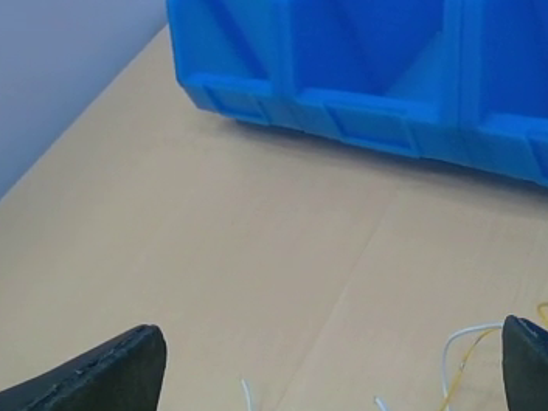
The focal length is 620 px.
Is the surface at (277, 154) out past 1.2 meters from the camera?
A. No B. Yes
A
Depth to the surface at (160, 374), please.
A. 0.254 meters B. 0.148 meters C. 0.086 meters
B
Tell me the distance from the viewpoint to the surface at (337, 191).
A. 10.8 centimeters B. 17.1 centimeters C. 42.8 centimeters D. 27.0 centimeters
C
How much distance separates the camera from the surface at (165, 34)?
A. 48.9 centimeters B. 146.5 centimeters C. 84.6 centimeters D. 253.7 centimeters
C
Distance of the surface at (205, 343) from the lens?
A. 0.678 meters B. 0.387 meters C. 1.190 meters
B
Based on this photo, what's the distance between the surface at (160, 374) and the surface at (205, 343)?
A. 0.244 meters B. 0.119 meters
A
